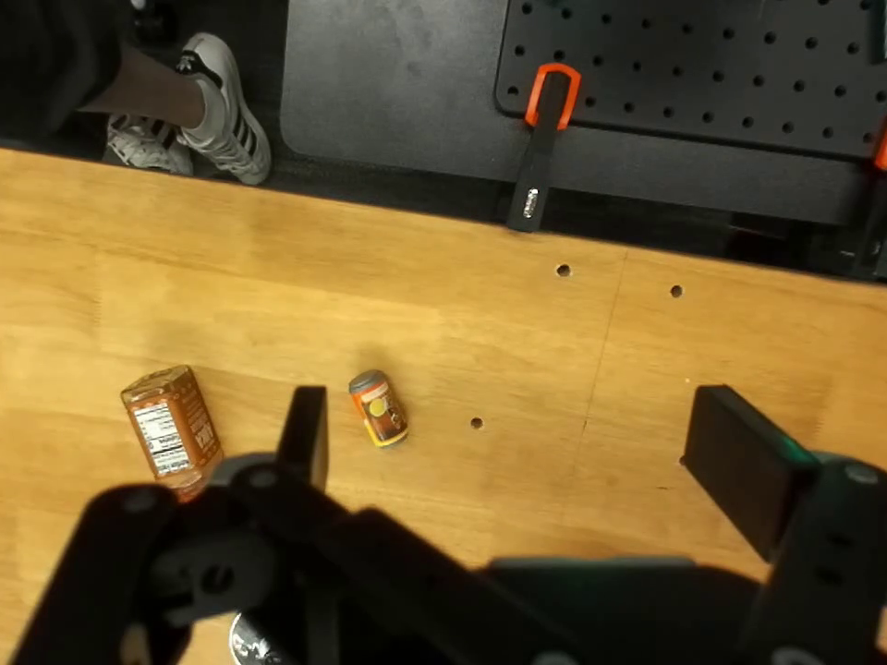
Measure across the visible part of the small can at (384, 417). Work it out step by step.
Actual size ≈ 5.8 cm
Endpoints: (363, 372), (396, 443)
Apparent size = √((396 - 363)² + (443 - 372)²) = 78 px
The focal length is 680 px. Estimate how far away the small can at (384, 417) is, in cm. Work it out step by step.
Distance from the camera = focal length × actual size / apparent size = 680 × 5.8 / 78 = 50.6 cm
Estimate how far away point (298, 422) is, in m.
0.14
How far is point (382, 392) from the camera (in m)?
0.50
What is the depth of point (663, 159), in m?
0.46
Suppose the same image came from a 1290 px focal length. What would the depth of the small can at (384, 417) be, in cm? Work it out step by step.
Distance from the camera = focal length × actual size / apparent size = 1290 × 5.8 / 78 = 95.9 cm
